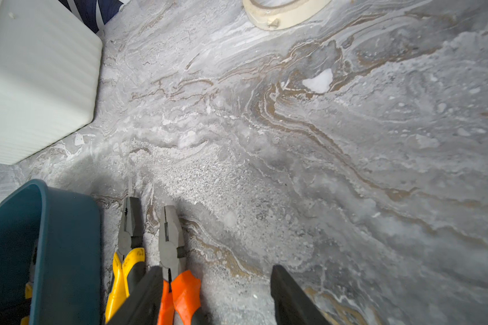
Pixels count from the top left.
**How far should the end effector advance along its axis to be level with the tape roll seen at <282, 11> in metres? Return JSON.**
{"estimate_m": 0.146}

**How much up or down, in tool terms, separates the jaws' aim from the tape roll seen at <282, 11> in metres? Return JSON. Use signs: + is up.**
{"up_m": 0.127}

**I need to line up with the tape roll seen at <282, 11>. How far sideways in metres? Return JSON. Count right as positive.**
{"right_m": 0.055}

